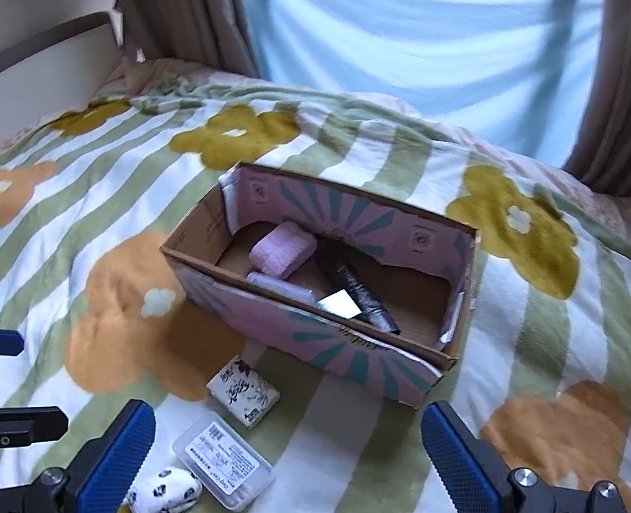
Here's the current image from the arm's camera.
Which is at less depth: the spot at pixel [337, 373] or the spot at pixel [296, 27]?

spot at pixel [337, 373]

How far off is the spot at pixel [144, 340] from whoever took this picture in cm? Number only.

36

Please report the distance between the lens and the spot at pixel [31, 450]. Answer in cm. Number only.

22

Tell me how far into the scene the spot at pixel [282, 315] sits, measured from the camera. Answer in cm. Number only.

31

